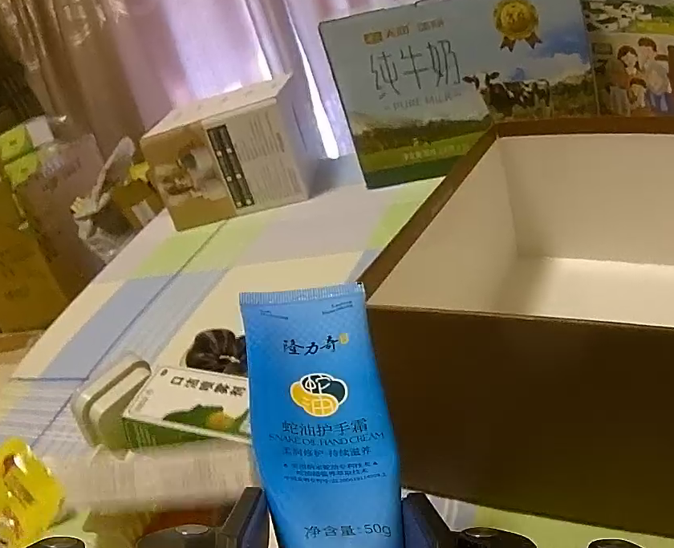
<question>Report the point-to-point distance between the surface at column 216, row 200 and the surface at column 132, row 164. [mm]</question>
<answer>770 mm</answer>
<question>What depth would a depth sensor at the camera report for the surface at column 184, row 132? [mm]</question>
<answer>690 mm</answer>
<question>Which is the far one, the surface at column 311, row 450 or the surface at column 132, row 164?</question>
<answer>the surface at column 132, row 164</answer>
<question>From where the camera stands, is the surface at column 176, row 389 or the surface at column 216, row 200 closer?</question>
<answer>the surface at column 176, row 389</answer>
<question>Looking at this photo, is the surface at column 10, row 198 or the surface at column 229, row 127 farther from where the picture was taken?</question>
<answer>the surface at column 10, row 198</answer>
